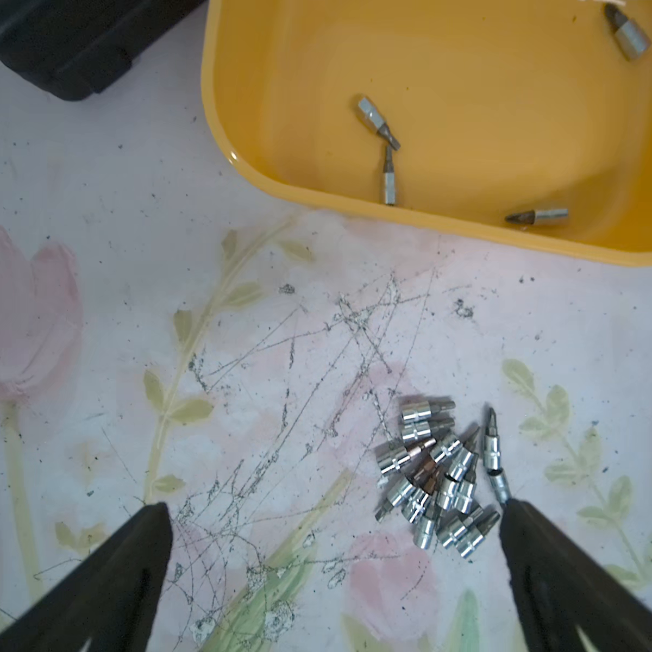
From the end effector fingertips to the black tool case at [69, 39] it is 9.8 inches.
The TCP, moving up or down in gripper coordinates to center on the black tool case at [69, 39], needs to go 4.8 inches up.
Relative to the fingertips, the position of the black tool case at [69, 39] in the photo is higher.
